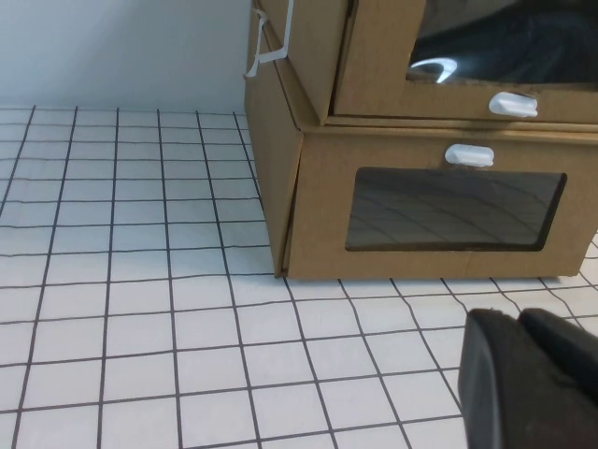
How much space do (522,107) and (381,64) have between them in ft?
0.39

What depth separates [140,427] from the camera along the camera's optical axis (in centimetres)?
36.3

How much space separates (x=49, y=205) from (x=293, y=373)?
29.7cm

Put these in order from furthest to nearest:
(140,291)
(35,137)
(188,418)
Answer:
(35,137)
(140,291)
(188,418)

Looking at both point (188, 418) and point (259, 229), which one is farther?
point (259, 229)

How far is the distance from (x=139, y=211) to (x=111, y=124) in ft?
0.62

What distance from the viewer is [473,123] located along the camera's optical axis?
0.44m

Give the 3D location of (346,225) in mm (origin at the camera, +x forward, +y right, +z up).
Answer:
(467, 37, 4)

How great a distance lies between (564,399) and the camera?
83mm

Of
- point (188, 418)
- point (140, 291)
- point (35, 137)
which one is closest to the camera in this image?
point (188, 418)

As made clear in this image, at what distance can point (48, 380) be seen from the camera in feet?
1.26

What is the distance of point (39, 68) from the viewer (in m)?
0.67

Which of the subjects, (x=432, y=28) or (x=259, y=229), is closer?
(x=432, y=28)

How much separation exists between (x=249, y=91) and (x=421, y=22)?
33.6 centimetres

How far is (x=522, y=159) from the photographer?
46.5 centimetres

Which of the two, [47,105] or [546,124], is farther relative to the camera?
[47,105]

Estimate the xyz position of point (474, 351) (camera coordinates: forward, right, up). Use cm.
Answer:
(10.9, 3.3, -2.3)

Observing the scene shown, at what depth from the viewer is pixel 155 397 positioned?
382 mm

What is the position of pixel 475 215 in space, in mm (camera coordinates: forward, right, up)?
(496, 151, 13)

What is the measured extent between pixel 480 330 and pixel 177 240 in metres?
0.44

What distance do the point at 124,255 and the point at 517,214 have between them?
0.34 meters

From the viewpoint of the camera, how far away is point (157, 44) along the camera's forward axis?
2.228ft

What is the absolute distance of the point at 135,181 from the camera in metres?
0.59
